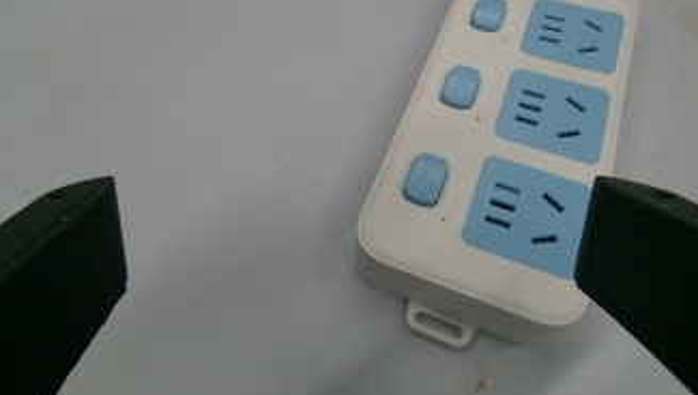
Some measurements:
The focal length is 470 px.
At which pixel can you see the strip, and how far away, in m? -> (505, 144), 0.16 m
Find the distance between the surface at (271, 348) and the camera. A rough figure will do. Reply in plain English. -> From where the picture was taken, the surface at (271, 348) is about 0.16 m away.
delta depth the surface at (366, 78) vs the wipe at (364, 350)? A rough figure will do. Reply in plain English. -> No wipe in view, so I can't say.
